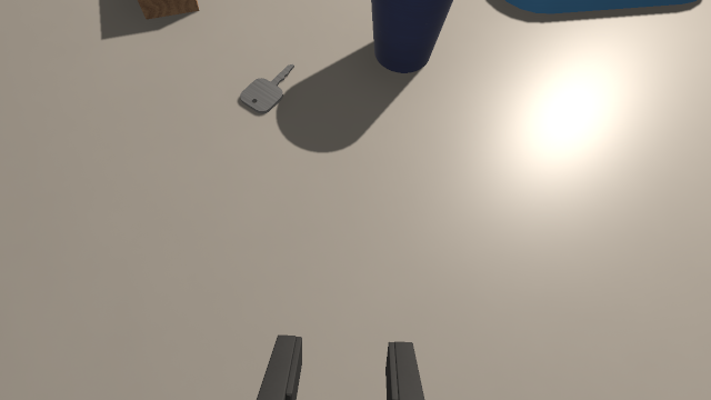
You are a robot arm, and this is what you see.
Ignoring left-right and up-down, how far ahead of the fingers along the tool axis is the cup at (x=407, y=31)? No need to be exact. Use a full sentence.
The fingertips would draw level with the cup at (x=407, y=31) after a forward move of 24 cm.
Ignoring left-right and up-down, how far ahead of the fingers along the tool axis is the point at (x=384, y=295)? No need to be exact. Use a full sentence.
The fingertips would draw level with the point at (x=384, y=295) after a forward move of 13 cm.
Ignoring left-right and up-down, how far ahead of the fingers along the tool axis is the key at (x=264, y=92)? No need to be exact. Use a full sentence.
The fingertips would draw level with the key at (x=264, y=92) after a forward move of 25 cm.
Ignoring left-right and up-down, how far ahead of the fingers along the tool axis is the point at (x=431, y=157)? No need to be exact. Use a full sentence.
The fingertips would draw level with the point at (x=431, y=157) after a forward move of 21 cm.
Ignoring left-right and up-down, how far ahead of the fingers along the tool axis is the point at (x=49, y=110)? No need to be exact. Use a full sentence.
The fingertips would draw level with the point at (x=49, y=110) after a forward move of 23 cm.
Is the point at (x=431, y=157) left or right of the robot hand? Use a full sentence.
For alignment with the point at (x=431, y=157), the direction of travel is right.
